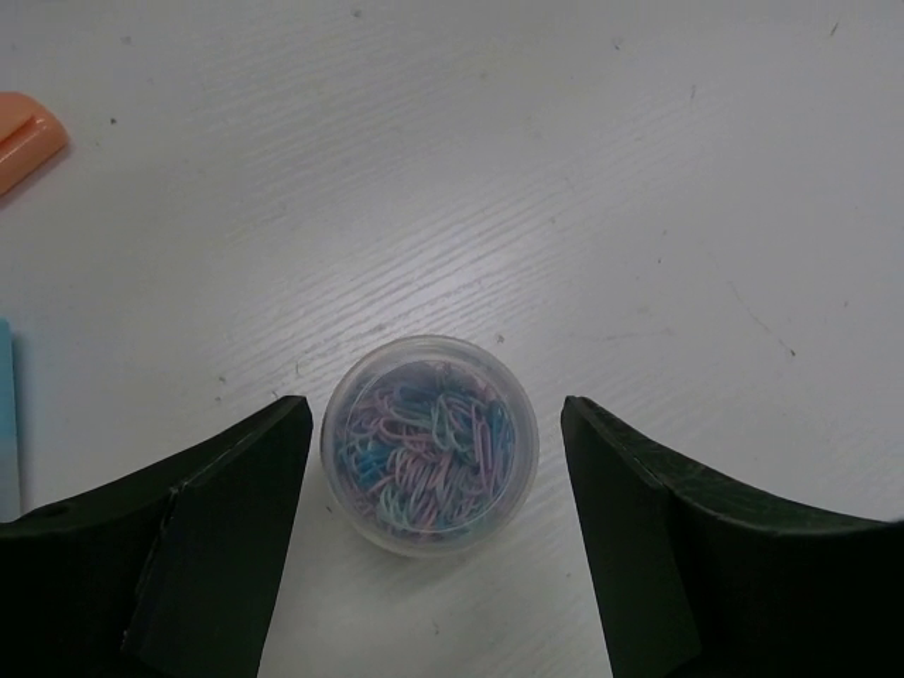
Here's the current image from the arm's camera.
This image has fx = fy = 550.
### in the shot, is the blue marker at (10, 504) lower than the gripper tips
Yes.

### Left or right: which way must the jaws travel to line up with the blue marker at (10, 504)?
For the blue marker at (10, 504), it's left.

